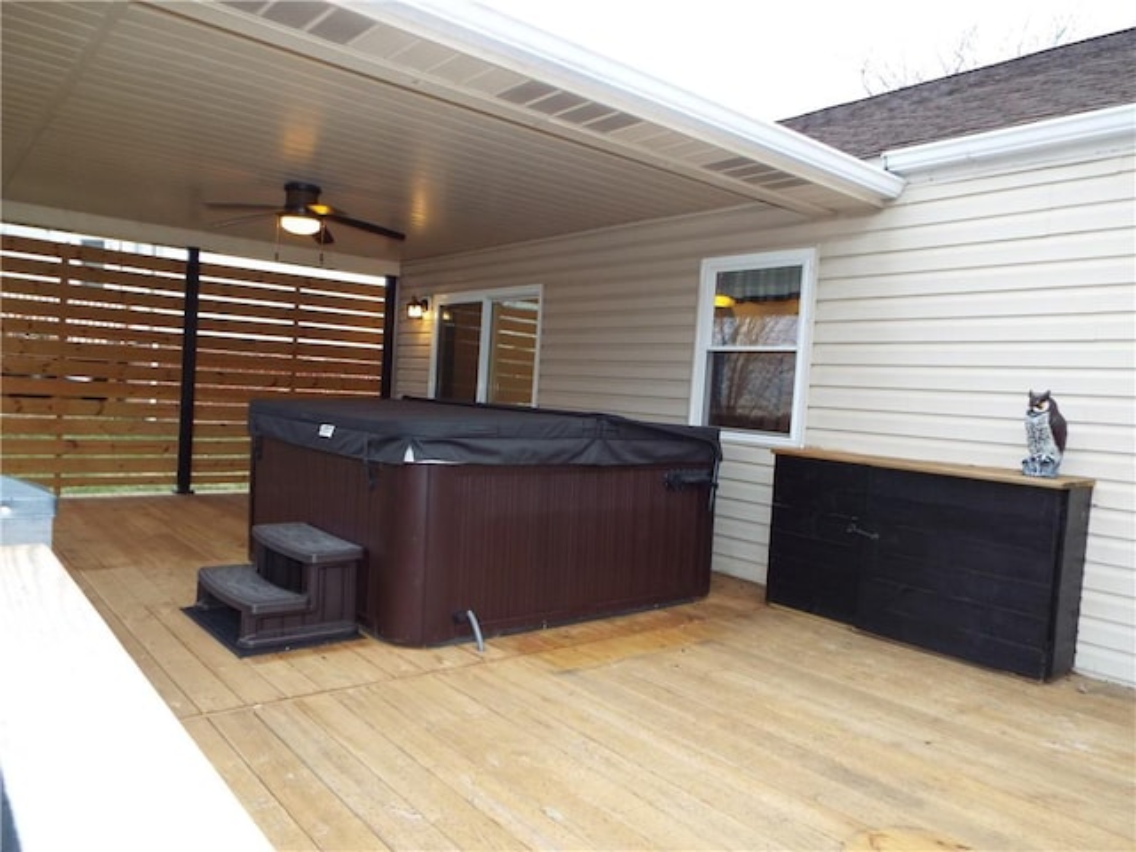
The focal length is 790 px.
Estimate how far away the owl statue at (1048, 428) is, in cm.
350.8
